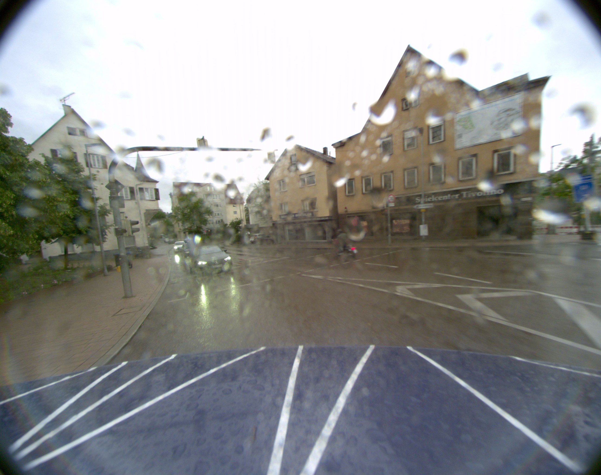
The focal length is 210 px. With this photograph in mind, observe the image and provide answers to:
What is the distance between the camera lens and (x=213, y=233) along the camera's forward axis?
226ft

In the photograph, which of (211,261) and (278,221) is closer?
(211,261)

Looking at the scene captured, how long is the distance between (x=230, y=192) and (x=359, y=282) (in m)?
75.3

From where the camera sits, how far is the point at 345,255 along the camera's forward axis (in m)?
11.7

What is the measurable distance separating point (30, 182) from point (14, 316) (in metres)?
4.94

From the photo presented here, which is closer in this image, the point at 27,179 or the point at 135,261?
the point at 27,179

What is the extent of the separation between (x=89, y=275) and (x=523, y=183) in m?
26.8

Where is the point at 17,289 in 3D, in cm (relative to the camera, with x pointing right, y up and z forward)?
(-1141, -200, 849)

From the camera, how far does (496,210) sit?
15475mm

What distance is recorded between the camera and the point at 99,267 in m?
16.6

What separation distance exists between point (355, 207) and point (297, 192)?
24.0 ft

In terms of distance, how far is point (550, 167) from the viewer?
19362 millimetres

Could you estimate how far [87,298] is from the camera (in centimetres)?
819

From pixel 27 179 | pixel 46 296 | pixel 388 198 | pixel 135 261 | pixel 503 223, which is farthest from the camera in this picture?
pixel 135 261

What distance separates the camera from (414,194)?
53.9 feet

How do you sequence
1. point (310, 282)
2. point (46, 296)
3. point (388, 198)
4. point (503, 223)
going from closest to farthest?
point (310, 282), point (46, 296), point (388, 198), point (503, 223)

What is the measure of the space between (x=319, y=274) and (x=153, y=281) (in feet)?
30.1

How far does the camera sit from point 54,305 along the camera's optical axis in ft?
24.2

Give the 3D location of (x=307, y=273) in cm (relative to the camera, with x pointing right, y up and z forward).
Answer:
(27, -144, 915)

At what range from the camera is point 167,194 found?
6503cm

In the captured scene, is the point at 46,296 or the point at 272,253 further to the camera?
the point at 272,253

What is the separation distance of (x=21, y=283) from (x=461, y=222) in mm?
24845

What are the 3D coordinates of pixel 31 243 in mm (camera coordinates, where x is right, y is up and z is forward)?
(-9720, -126, 7601)
